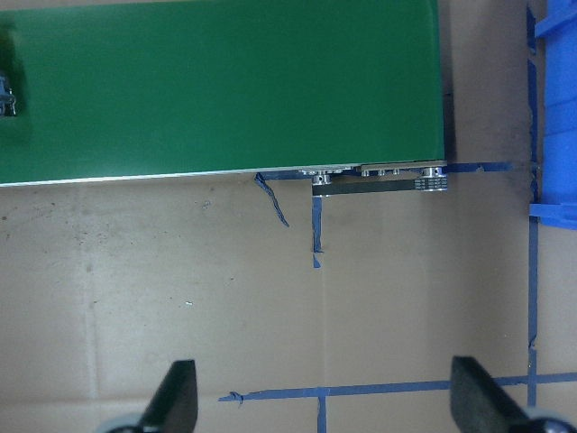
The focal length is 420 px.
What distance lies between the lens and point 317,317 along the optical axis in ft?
1.507

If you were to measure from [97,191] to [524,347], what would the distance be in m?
0.498

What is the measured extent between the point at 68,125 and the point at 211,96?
0.425 feet

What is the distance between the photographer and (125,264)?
0.449 m

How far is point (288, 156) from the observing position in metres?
0.376

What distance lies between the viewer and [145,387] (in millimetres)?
458

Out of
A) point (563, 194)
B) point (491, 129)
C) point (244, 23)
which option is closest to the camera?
point (244, 23)

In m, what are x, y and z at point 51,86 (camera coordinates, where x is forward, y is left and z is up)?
(0.370, 0.211, 0.115)

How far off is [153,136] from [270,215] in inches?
5.70

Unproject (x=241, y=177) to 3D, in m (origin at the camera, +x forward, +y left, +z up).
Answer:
(0.447, 0.052, 0.042)

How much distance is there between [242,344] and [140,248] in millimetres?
151

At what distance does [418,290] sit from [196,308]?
24.4cm

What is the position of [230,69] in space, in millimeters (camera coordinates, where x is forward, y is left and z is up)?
(372, 53, 130)

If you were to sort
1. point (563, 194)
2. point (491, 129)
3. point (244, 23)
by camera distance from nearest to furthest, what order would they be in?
point (244, 23), point (563, 194), point (491, 129)

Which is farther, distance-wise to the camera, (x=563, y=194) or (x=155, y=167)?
(x=563, y=194)

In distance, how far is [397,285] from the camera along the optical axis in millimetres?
460

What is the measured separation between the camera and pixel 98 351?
17.87 inches

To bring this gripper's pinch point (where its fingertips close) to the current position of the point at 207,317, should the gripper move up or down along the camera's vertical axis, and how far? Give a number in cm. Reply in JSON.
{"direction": "down", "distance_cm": 5.2}

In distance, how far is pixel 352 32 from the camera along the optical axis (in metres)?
0.374

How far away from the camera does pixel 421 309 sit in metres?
0.462

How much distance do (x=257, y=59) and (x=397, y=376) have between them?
14.26 inches

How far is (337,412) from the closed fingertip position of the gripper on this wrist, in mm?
349

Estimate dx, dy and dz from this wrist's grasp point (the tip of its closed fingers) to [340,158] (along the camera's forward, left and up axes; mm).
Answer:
(216, -33, 110)

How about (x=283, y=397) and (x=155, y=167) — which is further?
(x=283, y=397)

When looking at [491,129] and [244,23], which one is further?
[491,129]

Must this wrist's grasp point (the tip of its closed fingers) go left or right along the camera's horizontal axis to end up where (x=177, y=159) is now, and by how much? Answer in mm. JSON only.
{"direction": "left", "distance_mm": 112}

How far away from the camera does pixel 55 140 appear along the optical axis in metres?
0.371
